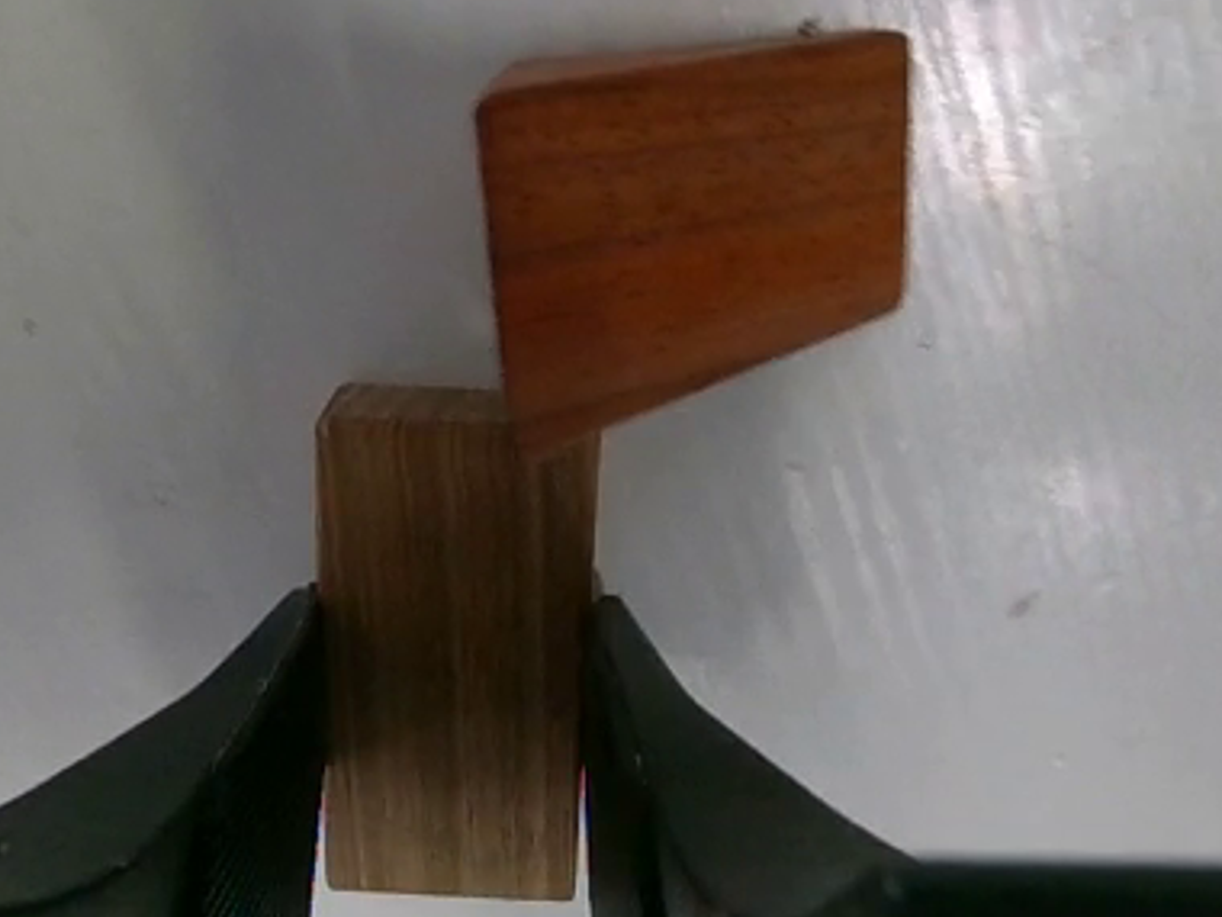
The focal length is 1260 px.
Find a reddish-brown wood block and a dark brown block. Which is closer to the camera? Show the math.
Reddish-brown wood block: at (696, 207), depth ≈ 10.9 cm
Dark brown block: at (455, 542), depth ≈ 13.3 cm
Comparison: 10.9 < 13.3
Closer: reddish-brown wood block
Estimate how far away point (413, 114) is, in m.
0.130
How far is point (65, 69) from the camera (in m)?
0.129
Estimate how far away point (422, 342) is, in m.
0.139
